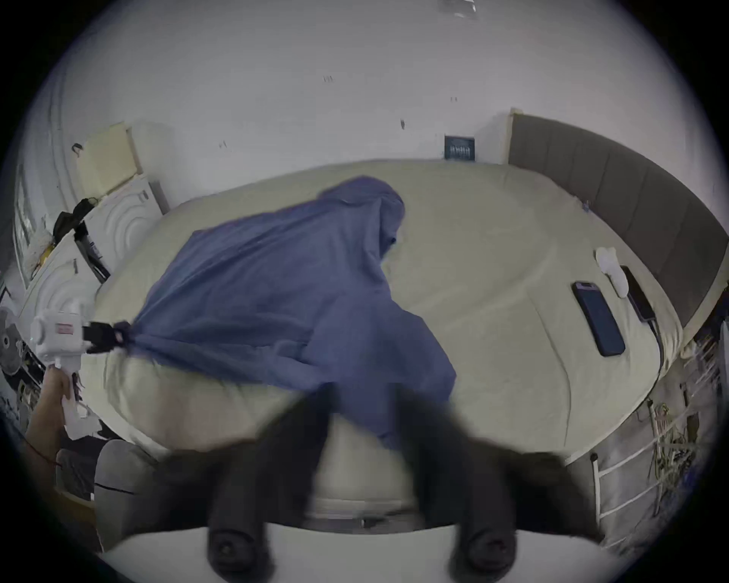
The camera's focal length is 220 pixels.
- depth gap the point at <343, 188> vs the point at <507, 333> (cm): 29
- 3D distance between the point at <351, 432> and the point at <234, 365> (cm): 15
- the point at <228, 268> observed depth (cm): 36
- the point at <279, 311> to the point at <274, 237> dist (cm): 21
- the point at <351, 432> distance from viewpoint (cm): 17
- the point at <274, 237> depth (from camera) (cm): 42
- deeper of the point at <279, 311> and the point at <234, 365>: point at <279, 311>
